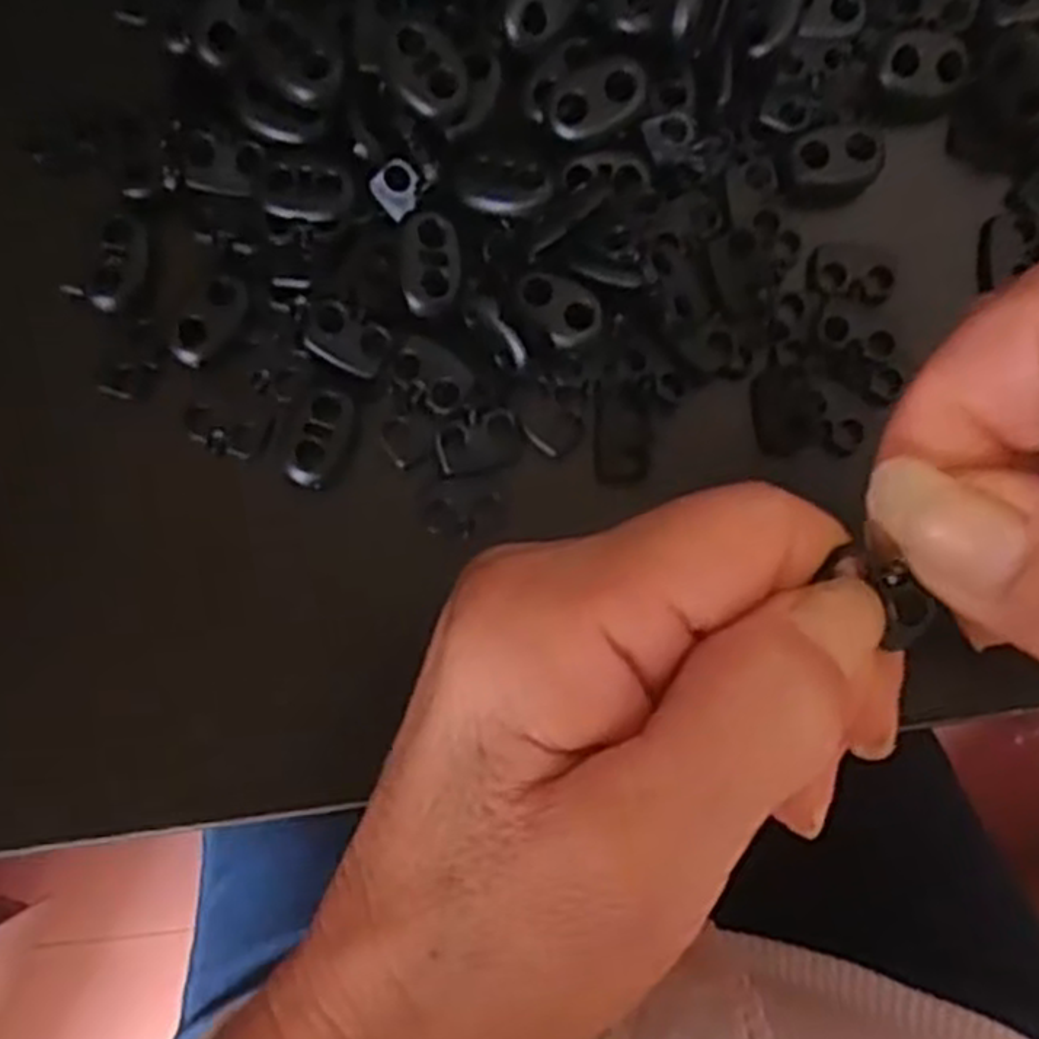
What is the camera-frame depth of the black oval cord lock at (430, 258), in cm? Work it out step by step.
Opposite edges: (430, 211), (430, 318)
Actual span parallel to the image plane ≈ 2.2 cm
Span in pixels = 318 - 211 = 107 px
Focal length ≈ 1050 px
Depth = focal length * actual span / span in pixels = 1050 * 2.2 / 107 = 21.6 cm
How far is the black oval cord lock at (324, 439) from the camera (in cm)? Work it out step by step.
Opposite edges: (334, 389), (305, 489)
Actual span parallel to the image plane ≈ 2.2 cm
Span in pixels = sqrt((334 - 305)^2 + (489 - 389)^2) = 104 px
Depth = focal length * actual span / span in pixels = 1050 * 2.2 / 104 = 22.2 cm
